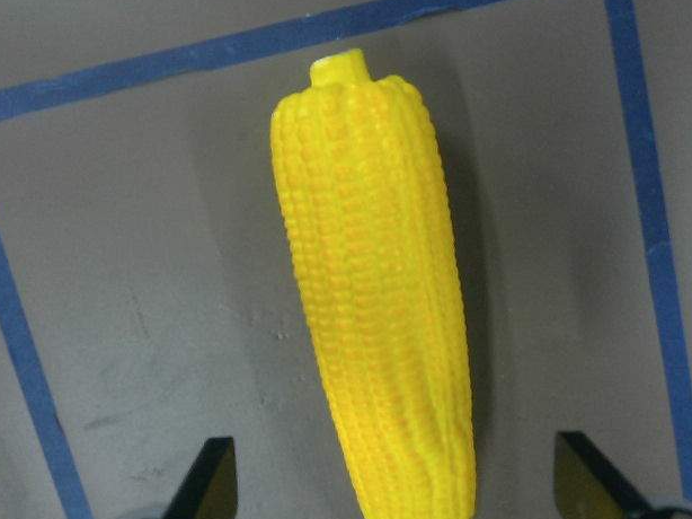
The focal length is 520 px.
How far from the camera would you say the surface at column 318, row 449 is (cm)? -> 20.0
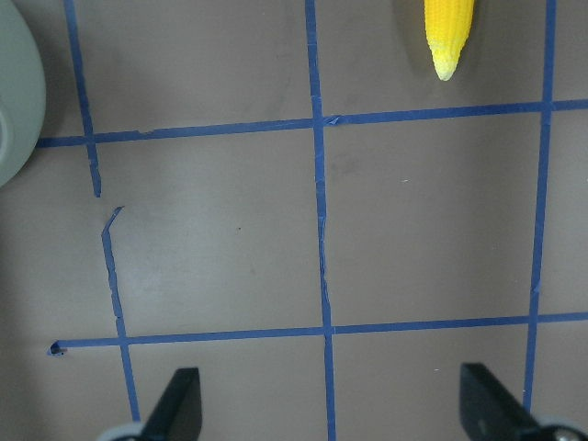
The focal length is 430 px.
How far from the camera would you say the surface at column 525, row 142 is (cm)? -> 44.6
